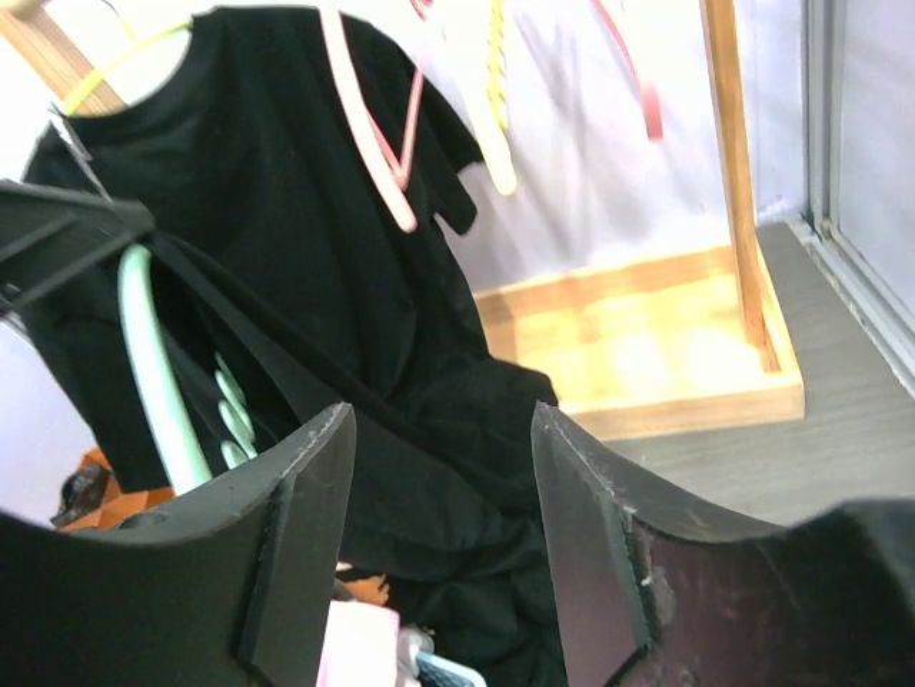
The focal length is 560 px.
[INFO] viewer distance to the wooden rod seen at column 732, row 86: 41cm
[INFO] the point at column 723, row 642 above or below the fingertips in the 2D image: Below
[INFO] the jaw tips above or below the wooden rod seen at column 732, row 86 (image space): Below
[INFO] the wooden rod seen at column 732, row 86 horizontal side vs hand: Right
